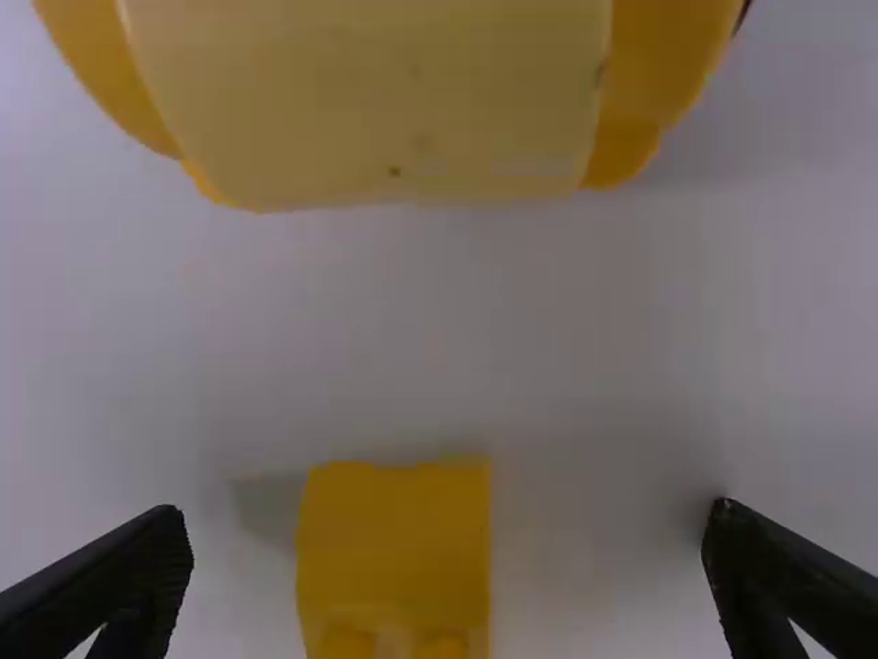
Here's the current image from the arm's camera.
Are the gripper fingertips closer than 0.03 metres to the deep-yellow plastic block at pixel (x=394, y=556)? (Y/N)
Y

